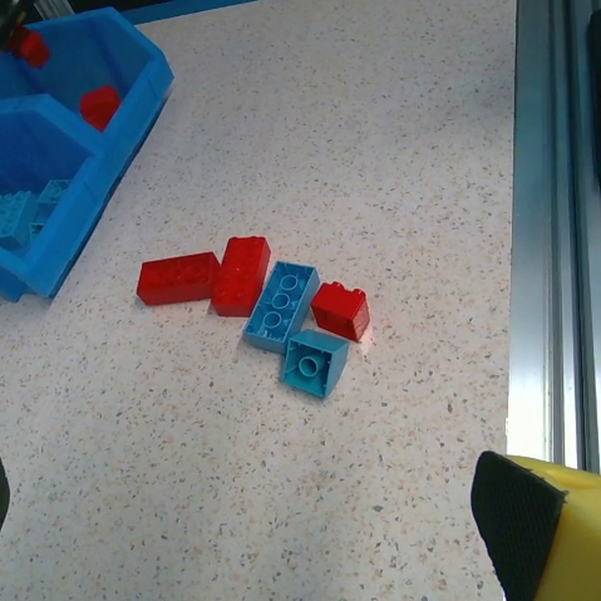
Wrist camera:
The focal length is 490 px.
So, are my fingers currently right of the bin at (19, 270)?
yes

Moving the metal rail at (571, 251) horizontally to reach the bin at (19, 270): right or left?
left

Advancing 5 inches: do the gripper fingertips pass the metal rail at (571, 251)?
no

